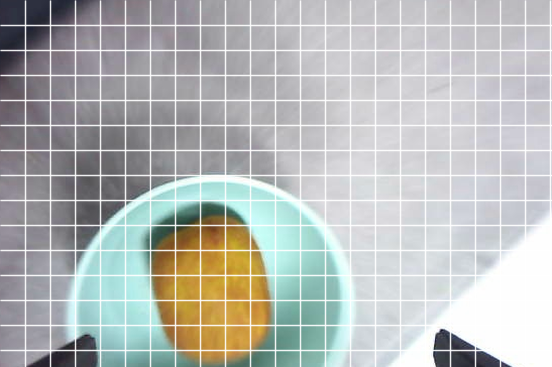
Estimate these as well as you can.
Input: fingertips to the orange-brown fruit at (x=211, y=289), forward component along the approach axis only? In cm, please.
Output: 7.8
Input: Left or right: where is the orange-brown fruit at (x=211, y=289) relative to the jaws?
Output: left
